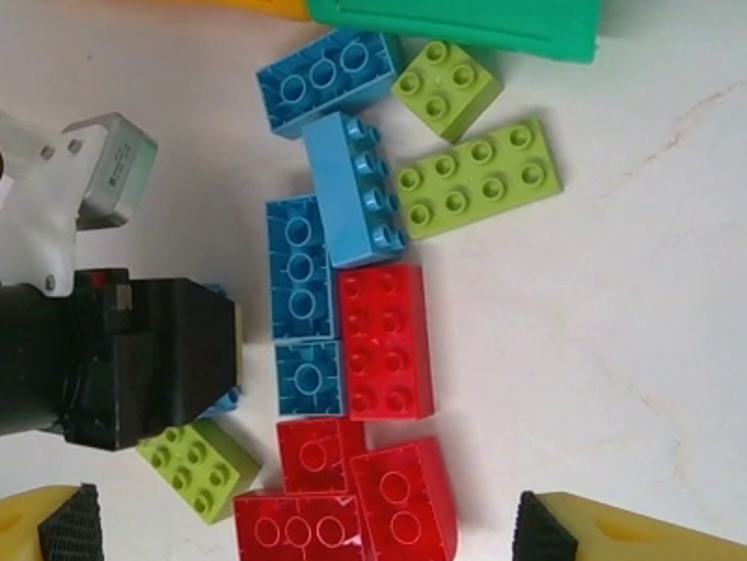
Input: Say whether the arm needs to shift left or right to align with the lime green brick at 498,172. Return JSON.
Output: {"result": "right"}
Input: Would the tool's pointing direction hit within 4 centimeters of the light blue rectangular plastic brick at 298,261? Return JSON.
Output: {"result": false}
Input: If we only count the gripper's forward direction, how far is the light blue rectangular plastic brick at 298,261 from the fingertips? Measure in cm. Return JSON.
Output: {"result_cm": 22.3}
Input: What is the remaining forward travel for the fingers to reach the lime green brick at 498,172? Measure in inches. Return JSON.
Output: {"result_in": 8.3}
